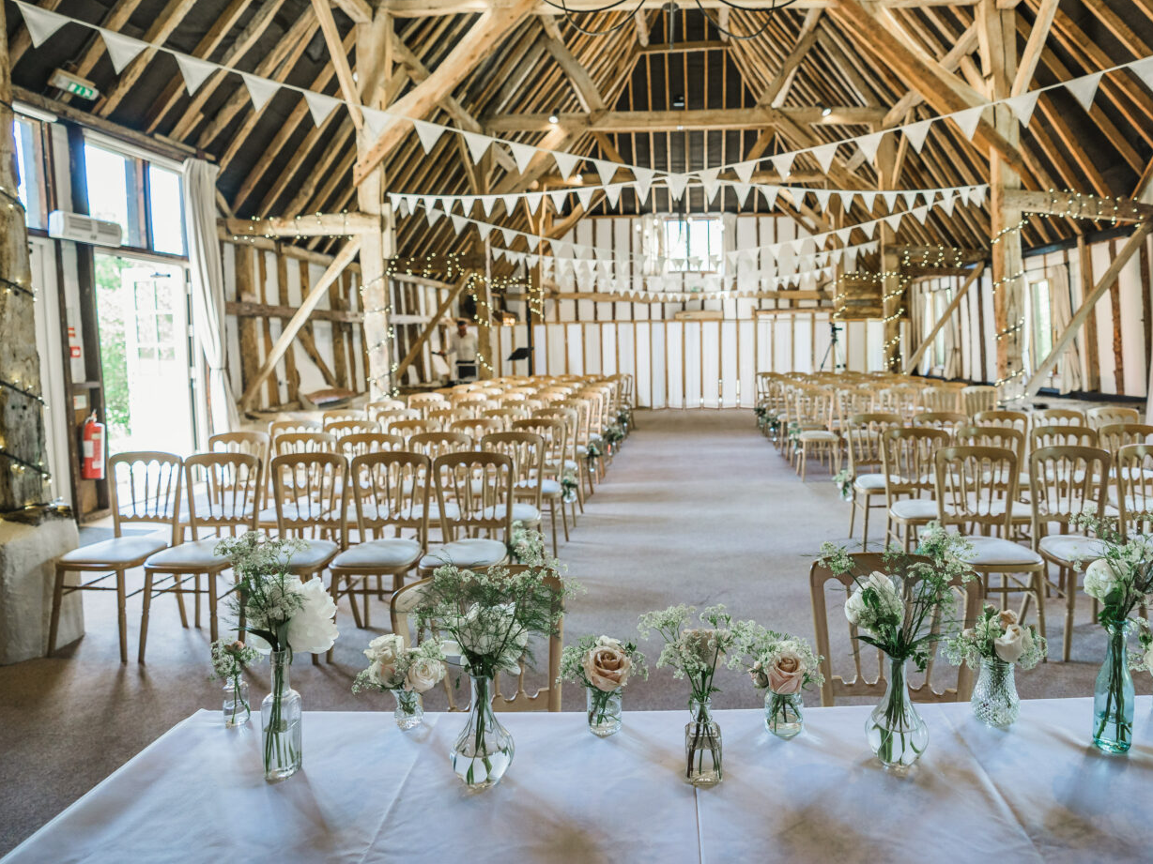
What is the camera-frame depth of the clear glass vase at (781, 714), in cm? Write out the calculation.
Edges: (783, 693), (783, 739)
Actual span across the line of sight ≈ 11.0 cm
Span in the image = 739 - 693 = 46 px
Focal length ≈ 750 px
Distance from the camera = focal length × actual span / span in the image = 750 × 11.0 / 46 = 179.3 cm
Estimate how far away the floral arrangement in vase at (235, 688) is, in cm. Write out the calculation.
Edges: (228, 638), (246, 721)
Actual span across the line of sight ≈ 20.0 cm
Span in the image = √((246 - 228)² + (721 - 638)²) = 85 px
Distance from the camera = focal length × actual span / span in the image = 750 × 20.0 / 85 = 176.5 cm
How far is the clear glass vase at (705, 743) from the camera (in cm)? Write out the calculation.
Edges: (707, 699), (707, 786)
Actual span across the line of sight ≈ 19.1 cm
Span in the image = 786 - 699 = 87 px
Distance from the camera = focal length × actual span / span in the image = 750 × 19.1 / 87 = 164.7 cm
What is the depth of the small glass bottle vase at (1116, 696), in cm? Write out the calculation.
Edges: (1118, 623), (1112, 754)
Actual span across the line of sight ≈ 30.4 cm
Span in the image = √((1118 - 1112)² + (754 - 623)²) = 131 px
Distance from the camera = focal length × actual span / span in the image = 750 × 30.4 / 131 = 174.0 cm
